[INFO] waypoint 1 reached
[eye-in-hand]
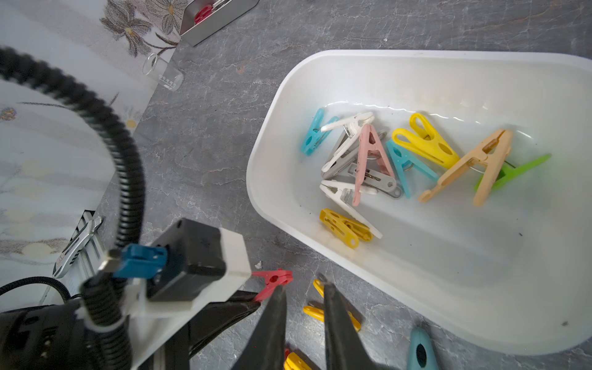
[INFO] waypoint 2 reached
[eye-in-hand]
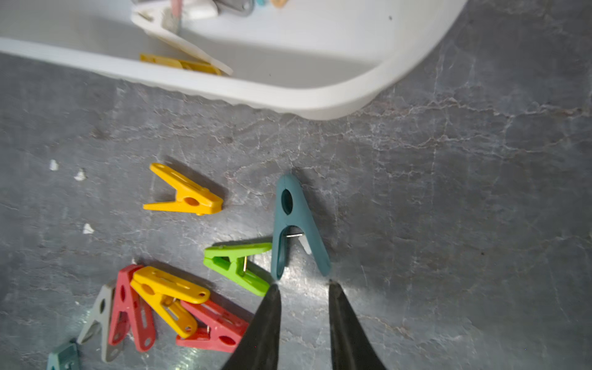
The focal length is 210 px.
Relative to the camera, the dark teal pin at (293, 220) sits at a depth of 0.118 m.
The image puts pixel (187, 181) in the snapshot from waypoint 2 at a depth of 0.144 m.
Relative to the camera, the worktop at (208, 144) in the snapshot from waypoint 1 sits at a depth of 0.369 m.
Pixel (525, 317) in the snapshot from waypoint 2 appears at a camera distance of 0.109 m.
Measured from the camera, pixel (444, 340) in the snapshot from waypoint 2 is 0.117 m away.
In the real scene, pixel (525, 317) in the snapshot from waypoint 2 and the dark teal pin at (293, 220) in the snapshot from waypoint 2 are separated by 0.131 m, point to point.
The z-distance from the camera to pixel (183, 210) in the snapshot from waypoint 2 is 0.137 m.
